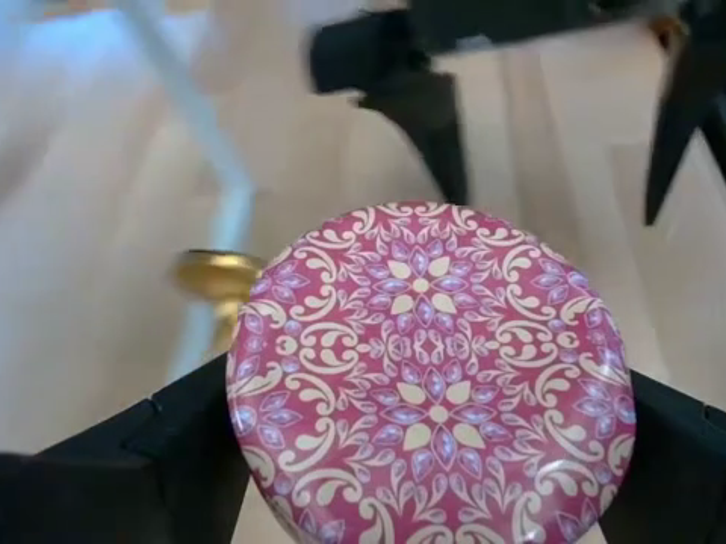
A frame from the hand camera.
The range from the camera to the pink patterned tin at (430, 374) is 7.2 cm.
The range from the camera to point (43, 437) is 22.8 cm.
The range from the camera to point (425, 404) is 6.9 cm.
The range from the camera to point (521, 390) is 7.0 cm.
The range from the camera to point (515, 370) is 7.2 cm.
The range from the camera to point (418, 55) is 19.9 cm.
